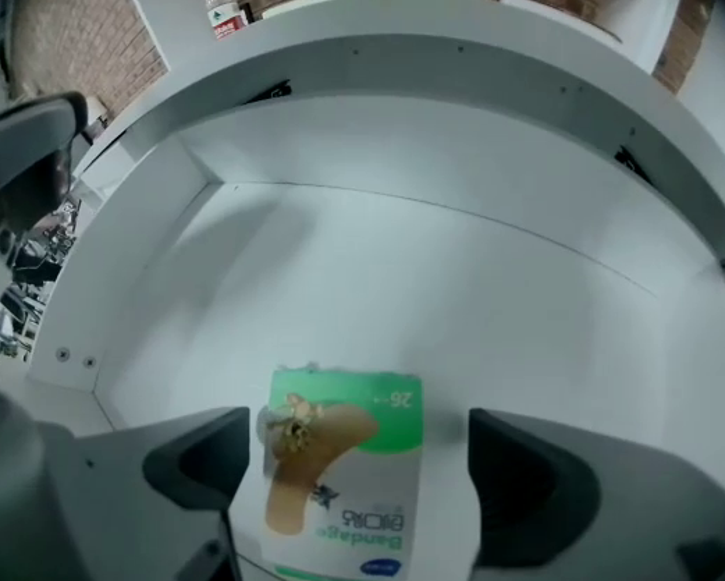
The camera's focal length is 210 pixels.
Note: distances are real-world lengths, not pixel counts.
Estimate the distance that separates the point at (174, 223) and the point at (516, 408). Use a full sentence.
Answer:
The vector from the point at (174, 223) to the point at (516, 408) has a length of 35.8 centimeters.
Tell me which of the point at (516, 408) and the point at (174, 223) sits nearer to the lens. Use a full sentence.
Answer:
Weighing the point at (516, 408) against the point at (174, 223) for camera distance, the nearer is the point at (516, 408).
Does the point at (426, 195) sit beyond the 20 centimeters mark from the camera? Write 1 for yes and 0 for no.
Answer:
0
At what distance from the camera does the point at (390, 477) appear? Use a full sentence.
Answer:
The z-distance from the camera to the point at (390, 477) is 7.5 centimeters.
